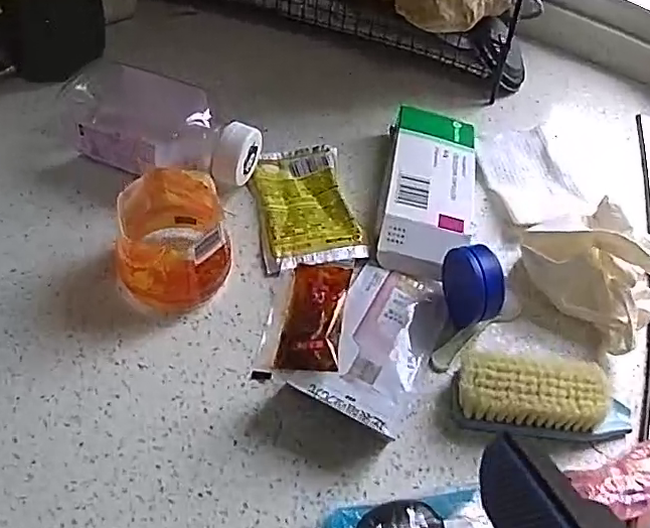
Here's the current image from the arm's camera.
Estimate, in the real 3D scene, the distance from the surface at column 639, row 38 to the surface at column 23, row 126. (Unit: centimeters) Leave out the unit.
58.7

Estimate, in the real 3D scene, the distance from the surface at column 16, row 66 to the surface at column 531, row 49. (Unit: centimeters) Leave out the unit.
48.3

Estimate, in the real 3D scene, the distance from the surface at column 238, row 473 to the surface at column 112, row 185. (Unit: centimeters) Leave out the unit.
21.1

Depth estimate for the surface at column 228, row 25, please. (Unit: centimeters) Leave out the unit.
52.7

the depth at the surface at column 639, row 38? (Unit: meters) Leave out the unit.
0.548

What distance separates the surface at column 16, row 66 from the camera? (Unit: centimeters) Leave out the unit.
43.7

